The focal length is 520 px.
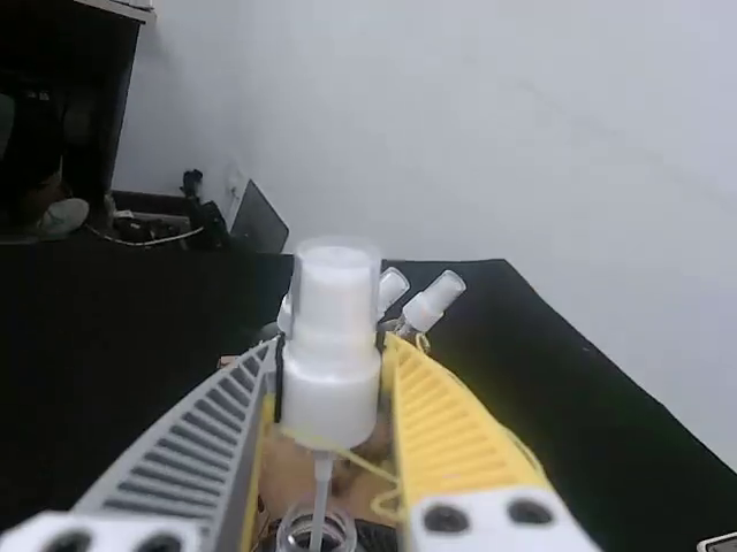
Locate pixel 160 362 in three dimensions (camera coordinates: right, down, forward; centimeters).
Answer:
(-15.3, 7.5, 41.4)

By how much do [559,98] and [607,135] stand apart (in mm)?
82

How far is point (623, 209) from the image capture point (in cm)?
58.4

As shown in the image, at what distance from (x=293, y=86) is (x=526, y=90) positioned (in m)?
0.62

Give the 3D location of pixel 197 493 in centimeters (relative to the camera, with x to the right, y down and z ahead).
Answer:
(-2.5, 3.6, 8.3)

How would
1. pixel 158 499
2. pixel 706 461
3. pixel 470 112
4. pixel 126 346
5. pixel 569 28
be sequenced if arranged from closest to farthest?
1. pixel 158 499
2. pixel 126 346
3. pixel 706 461
4. pixel 569 28
5. pixel 470 112

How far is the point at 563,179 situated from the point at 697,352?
242mm

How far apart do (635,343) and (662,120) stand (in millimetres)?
240

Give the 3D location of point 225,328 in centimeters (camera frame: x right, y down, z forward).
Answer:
(-11.7, 5.5, 47.6)

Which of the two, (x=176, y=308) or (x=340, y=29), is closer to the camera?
(x=176, y=308)

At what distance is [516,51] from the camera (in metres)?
0.69

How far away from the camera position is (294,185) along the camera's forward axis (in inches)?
46.59

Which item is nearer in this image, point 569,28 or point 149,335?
point 149,335

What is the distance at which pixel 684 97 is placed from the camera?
524 mm

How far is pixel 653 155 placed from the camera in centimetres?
55.3

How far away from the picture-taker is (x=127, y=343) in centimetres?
41.9

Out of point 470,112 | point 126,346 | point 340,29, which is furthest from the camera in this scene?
point 340,29

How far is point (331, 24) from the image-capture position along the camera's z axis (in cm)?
103.4

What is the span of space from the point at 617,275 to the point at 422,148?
382 millimetres

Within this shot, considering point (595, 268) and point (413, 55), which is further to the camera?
point (413, 55)

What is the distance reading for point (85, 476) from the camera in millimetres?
314

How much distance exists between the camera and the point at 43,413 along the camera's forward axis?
13.45 inches

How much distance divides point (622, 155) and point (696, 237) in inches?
4.65
